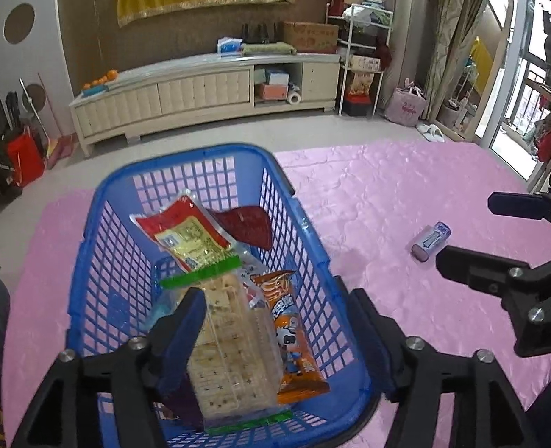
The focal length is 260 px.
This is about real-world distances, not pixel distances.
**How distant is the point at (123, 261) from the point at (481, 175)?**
Estimated: 72.1 cm.

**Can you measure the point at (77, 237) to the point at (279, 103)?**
roughly 140.6 cm

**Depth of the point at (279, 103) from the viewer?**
It's roughly 146.1 cm from the lens.

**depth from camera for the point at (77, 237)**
Roughly 32.0 cm from the viewpoint.

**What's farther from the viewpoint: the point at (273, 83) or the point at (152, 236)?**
the point at (273, 83)

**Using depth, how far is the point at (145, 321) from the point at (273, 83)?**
Estimated: 146.9 cm.

